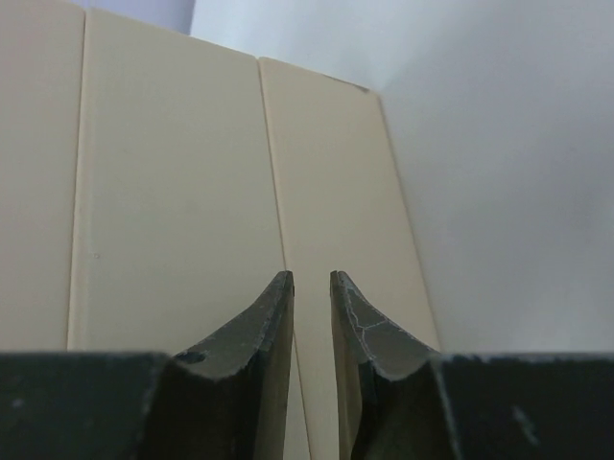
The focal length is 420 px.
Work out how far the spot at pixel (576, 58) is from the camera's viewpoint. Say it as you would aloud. One hundred fifty-five millimetres
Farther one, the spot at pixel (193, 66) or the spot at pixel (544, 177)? The spot at pixel (193, 66)
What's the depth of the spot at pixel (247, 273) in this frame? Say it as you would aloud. One hundred sixty-six millimetres
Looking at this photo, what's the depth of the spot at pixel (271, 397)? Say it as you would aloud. Eighty-one millimetres
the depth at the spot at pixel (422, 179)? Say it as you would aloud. Two hundred twenty millimetres
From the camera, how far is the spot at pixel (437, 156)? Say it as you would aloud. Two hundred twelve millimetres
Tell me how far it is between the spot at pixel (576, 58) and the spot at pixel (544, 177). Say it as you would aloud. Forty-six millimetres
